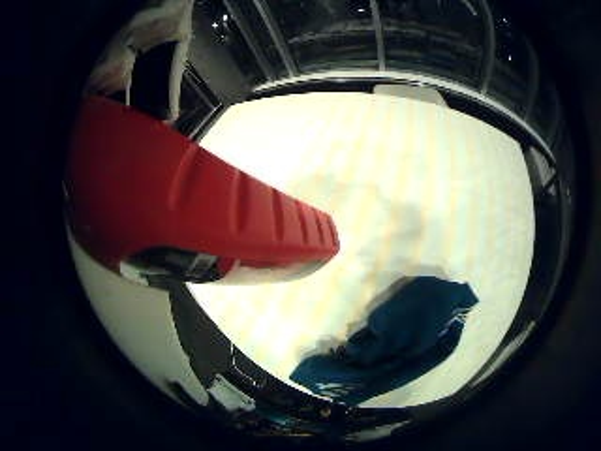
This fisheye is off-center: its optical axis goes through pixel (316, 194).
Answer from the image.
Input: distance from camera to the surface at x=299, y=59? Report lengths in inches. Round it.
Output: 79 in
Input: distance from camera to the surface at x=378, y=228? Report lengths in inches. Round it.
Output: 11 in
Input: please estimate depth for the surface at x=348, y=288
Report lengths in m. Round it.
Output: 0.23 m
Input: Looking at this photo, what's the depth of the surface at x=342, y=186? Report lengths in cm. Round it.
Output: 34 cm
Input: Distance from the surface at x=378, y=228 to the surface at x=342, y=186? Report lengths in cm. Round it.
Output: 13 cm
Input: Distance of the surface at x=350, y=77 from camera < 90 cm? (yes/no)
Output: no
